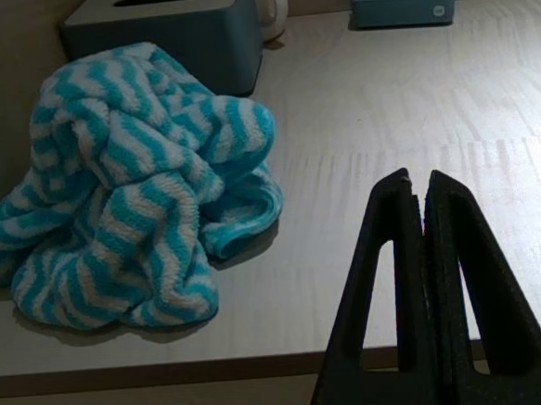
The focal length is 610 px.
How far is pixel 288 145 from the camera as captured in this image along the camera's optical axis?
1.654 feet

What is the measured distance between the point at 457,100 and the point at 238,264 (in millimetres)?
258

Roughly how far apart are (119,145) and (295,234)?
5.10 inches

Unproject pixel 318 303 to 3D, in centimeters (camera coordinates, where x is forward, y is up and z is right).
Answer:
(35.8, -6.0, 3.0)

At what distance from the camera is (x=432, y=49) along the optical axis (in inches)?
24.09

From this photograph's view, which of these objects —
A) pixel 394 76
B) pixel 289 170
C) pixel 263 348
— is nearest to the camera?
pixel 263 348

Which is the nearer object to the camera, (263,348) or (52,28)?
(263,348)

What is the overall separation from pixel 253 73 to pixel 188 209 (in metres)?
0.268

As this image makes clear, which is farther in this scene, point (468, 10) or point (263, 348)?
point (468, 10)

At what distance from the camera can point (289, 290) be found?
371 mm

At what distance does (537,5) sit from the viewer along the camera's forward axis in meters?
0.662

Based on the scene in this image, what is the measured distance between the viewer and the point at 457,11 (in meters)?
0.683

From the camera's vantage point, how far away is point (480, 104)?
0.506 meters

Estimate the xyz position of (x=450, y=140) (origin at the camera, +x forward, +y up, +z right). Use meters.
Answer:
(0.469, 0.050, 0.146)

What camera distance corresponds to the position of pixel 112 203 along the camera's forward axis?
35.1cm

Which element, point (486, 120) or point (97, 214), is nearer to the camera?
point (97, 214)

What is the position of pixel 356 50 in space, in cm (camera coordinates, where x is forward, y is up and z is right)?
(63.8, 16.2, 9.4)

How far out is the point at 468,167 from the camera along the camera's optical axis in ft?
1.424

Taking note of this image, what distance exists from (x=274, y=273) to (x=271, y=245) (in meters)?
0.028

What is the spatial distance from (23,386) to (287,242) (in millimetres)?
176

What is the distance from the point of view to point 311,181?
45.8 centimetres

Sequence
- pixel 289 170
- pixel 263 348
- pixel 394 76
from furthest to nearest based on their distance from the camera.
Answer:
pixel 394 76, pixel 289 170, pixel 263 348

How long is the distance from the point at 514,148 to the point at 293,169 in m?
0.173
